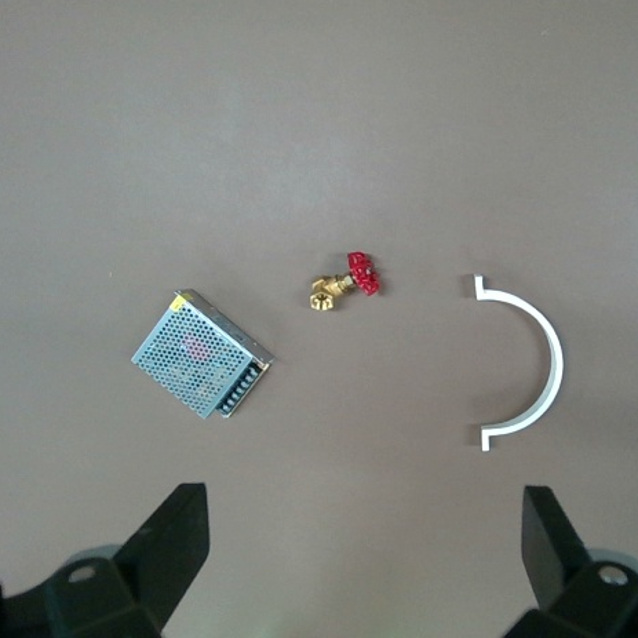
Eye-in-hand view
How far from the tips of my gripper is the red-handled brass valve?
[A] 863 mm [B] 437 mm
B
